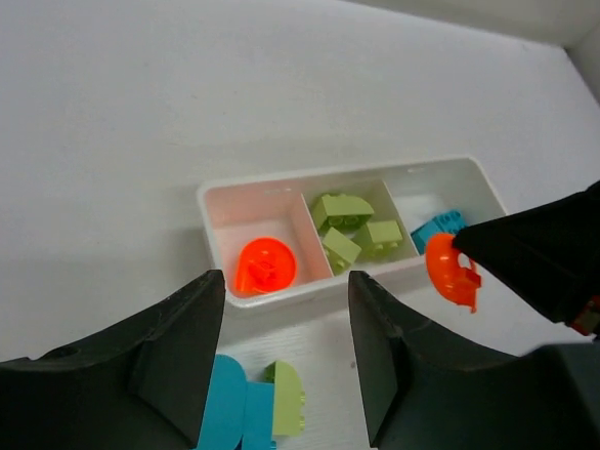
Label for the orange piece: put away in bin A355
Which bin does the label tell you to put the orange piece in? Bin A355
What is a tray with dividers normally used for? It is used for sorting small items and keeping them apart.
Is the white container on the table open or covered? Open
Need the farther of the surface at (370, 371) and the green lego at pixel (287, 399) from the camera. green lego at pixel (287, 399)
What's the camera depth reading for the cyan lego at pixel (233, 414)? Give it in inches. 9.9
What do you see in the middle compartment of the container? There are three green blocks in it.
